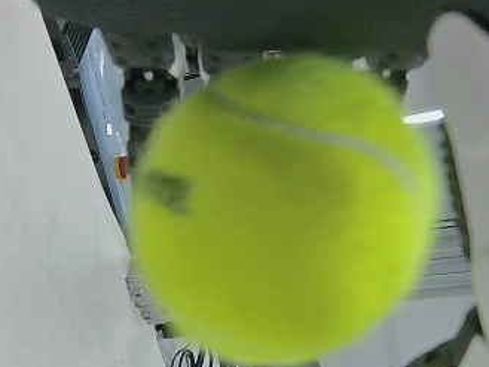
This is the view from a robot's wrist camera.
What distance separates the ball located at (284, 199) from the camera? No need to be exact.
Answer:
Approximately 4 in.
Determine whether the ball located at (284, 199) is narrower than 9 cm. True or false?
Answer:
true
